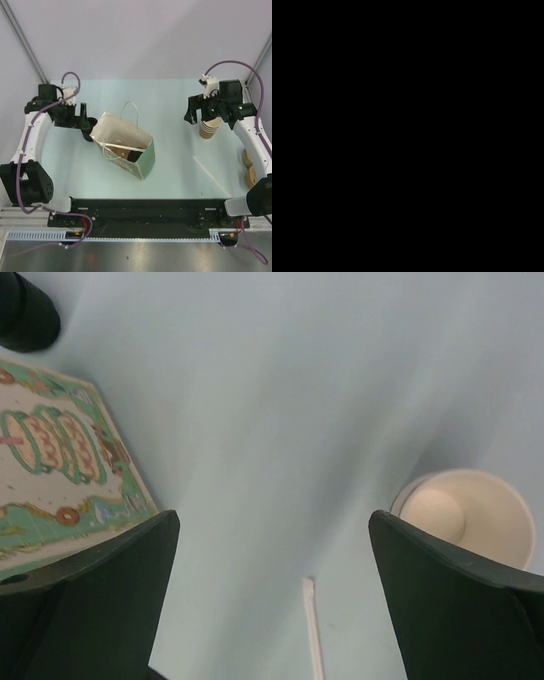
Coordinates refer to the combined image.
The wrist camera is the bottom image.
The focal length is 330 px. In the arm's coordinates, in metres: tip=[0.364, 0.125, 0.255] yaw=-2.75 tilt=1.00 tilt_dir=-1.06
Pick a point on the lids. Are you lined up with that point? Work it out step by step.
Lids: at (26, 310)
Going straight down, the gripper lands at: (313, 510)
Gap right in the picture: about -0.334 m
Gap up in the picture: about 0.236 m
Picture right, in the arm's axes = (cos(yaw), sin(yaw)) = (cos(-2.75), sin(-2.75)) = (-0.924, -0.382)
Picture up, in the arm's axes = (-sin(yaw), cos(yaw)) = (0.382, -0.924)
Move = gap right * picture right + gap up * picture up = -0.334 * (-0.924, -0.382) + 0.236 * (0.382, -0.924) = (0.399, -0.090) m
Target = tip + move = (0.364, 0.125) + (0.399, -0.090) = (0.763, 0.035) m
Distance to move = sqrt(0.399^2 + (-0.090)^2) = 0.409 m
Lined up (within 0.02 m)? 0.409 >= 0.02, so no
